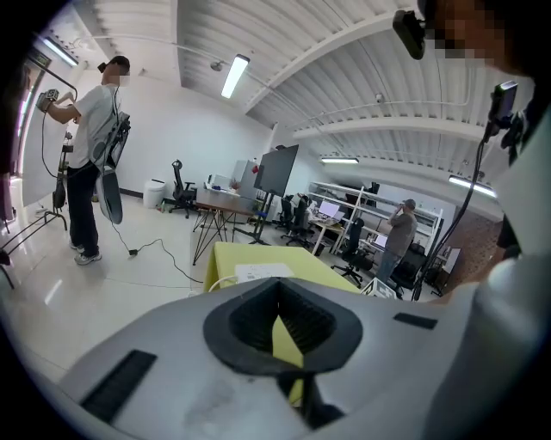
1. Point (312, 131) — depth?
about 9.3ft
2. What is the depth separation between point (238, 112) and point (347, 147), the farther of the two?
about 1.5ft
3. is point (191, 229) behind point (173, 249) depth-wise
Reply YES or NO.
YES
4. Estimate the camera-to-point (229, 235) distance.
about 7.6ft
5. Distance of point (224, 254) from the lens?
about 1.7ft
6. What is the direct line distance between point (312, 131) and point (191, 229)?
about 11.4ft
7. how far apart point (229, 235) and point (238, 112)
about 9.9ft
